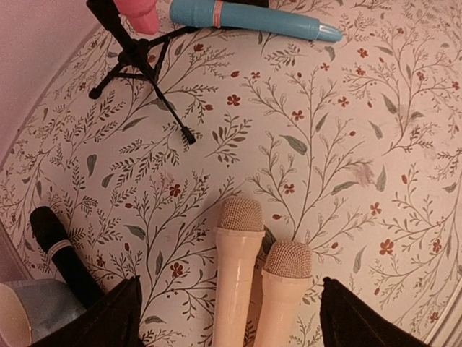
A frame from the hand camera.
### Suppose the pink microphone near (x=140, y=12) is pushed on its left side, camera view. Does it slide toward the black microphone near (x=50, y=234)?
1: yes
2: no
2

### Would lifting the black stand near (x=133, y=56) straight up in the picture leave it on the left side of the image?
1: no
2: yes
2

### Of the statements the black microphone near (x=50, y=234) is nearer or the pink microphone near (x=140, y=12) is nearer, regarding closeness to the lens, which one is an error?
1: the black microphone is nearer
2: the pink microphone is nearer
1

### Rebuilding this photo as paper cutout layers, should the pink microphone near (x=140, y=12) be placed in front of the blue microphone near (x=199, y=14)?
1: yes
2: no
1

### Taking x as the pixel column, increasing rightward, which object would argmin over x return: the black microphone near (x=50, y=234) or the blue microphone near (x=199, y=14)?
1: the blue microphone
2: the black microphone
2

